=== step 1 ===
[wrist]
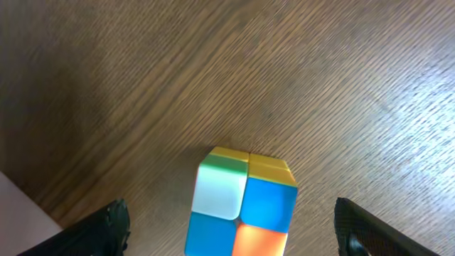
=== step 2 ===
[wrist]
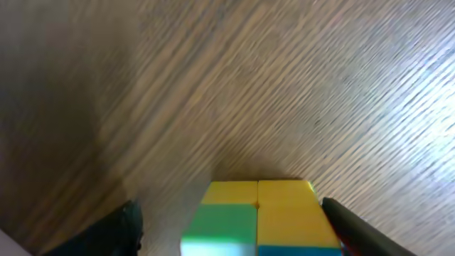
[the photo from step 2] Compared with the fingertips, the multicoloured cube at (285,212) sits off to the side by 0.02 m right.
